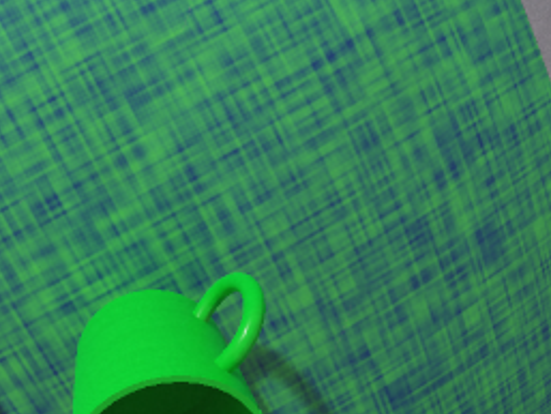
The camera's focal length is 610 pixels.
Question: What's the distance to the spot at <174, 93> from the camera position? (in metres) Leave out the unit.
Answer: 0.326

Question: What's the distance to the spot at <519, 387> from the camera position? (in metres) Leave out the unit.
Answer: 0.439

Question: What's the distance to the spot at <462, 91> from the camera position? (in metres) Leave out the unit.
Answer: 0.377

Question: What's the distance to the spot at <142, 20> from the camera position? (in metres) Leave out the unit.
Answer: 0.314

